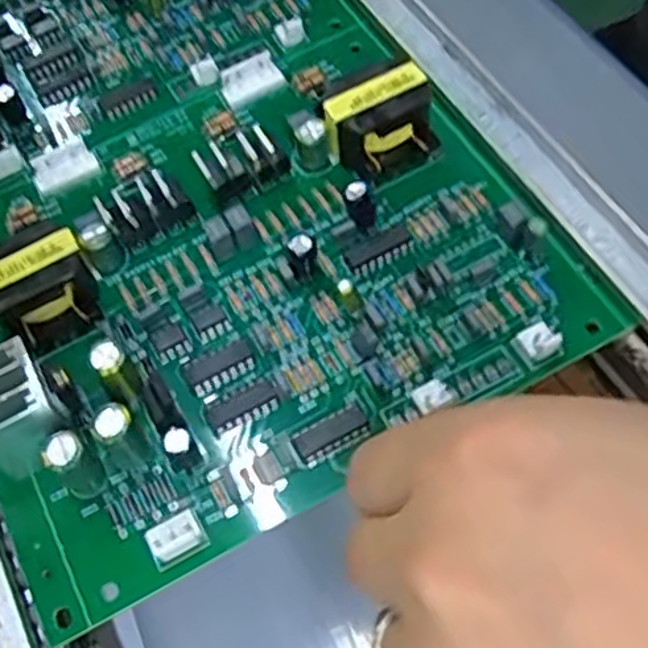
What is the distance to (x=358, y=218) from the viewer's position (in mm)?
226

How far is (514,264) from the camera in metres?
0.227

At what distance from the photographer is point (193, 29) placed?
0.271 meters

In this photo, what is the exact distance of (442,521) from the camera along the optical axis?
13.9cm

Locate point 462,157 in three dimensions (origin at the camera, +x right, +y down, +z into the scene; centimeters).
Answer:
(4.0, -4.9, 24.2)

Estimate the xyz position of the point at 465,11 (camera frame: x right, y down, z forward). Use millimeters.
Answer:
(62, -139, 365)

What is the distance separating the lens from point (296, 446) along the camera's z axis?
205 mm

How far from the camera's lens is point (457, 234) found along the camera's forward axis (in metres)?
0.233

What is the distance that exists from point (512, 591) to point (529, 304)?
0.109 metres

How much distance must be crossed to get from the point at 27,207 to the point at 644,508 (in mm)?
189

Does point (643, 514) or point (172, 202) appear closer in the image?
point (643, 514)

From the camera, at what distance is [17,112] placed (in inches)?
9.90

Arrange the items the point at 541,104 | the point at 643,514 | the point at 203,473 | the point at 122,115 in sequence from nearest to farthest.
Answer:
the point at 643,514 < the point at 203,473 < the point at 122,115 < the point at 541,104

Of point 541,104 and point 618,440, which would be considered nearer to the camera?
point 618,440

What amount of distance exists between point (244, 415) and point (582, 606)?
10.5cm

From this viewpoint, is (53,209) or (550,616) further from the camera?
(53,209)

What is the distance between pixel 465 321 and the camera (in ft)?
0.721

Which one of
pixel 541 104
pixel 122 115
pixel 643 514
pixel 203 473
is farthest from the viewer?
pixel 541 104

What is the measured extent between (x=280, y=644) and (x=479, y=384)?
13.1 cm

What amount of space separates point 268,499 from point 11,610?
6.4 centimetres

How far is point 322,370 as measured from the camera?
215mm

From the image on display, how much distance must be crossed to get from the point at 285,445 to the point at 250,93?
0.115m

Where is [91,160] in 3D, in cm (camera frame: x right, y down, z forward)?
(-7.2, -5.1, 24.6)
